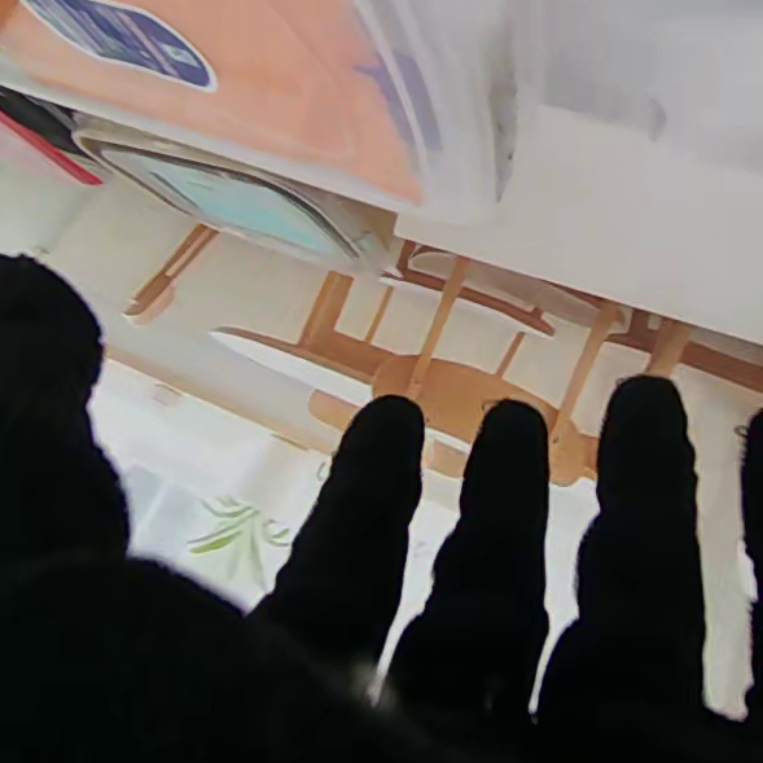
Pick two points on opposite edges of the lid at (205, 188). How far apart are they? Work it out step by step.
Actual size: about 16.9 cm
Edges: (83, 148), (386, 249)
Apparent size = sqrt((386 - 83)^2 + (249 - 148)^2) = 319 px
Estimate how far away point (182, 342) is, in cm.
63.4
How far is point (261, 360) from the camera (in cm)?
60.1
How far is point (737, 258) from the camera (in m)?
0.326
